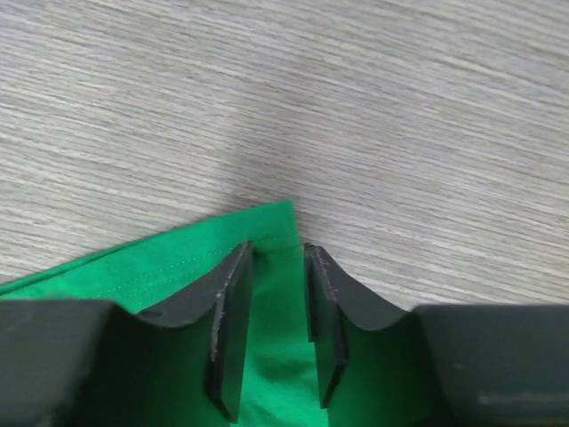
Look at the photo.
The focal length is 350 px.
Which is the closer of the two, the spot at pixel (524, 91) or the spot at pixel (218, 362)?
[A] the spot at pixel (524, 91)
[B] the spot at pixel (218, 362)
B
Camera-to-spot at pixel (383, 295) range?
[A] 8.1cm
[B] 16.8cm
B
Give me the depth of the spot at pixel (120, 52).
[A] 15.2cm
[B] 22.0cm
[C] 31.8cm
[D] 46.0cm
A
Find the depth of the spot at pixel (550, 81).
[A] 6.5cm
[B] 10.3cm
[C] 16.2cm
C
